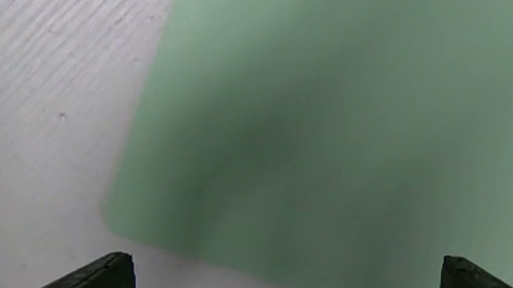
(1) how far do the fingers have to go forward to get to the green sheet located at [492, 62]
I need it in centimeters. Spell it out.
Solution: Eleven centimetres
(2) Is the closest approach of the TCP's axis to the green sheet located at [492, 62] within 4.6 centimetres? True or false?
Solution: False
